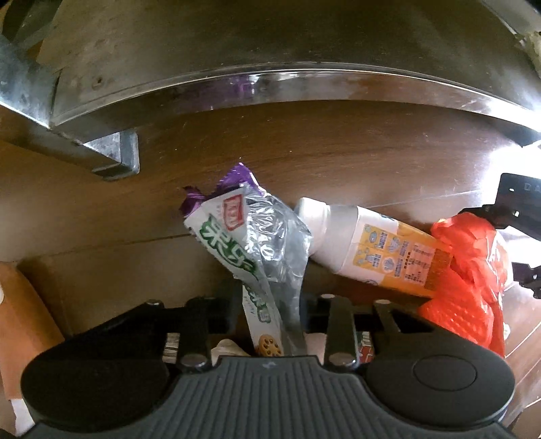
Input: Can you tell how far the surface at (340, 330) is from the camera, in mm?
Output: 73 millimetres.
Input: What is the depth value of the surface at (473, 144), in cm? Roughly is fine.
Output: 21 centimetres.
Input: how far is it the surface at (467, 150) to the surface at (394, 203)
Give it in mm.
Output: 135 millimetres.
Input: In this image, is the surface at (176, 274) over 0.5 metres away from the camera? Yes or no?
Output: No.
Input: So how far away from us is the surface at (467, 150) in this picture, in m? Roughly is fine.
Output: 0.21 metres.
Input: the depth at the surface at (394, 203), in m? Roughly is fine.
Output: 0.20 metres.
